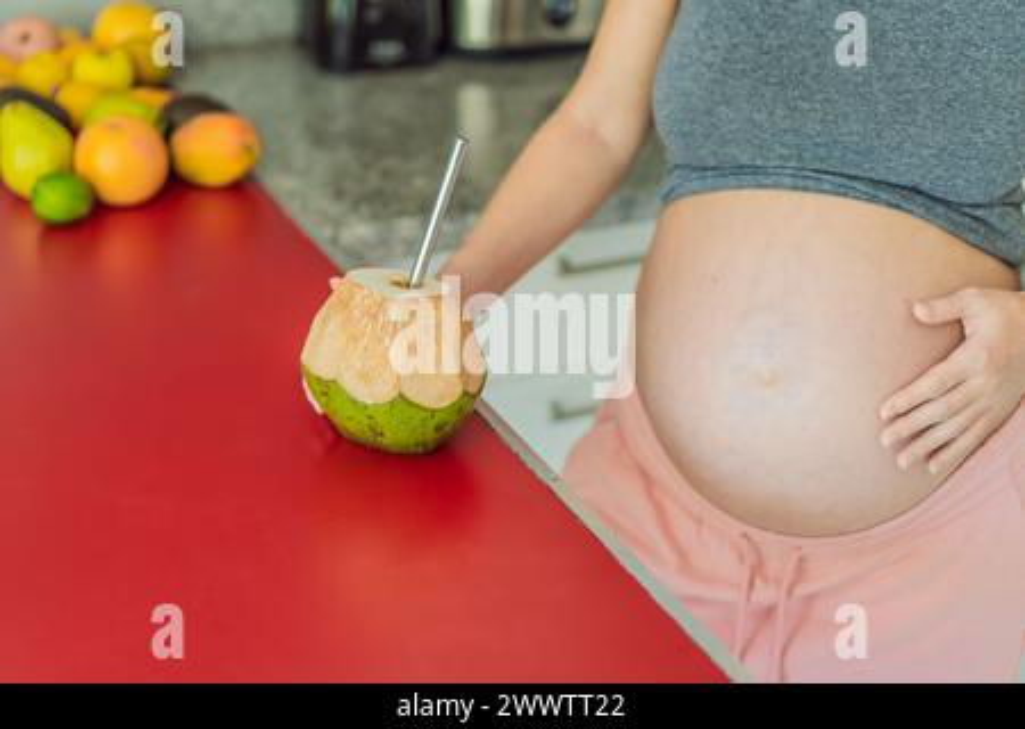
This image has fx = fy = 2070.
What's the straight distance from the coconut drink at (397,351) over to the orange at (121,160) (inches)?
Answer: About 19.9 in.
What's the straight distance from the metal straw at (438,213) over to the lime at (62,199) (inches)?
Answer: About 19.5 in.
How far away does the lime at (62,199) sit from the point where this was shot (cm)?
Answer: It's 185.2 cm away.
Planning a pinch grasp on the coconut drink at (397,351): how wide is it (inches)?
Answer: Somewhere near 5.1 in.
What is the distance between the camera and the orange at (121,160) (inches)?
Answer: Approximately 74.2 in.
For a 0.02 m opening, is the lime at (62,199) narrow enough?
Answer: nope
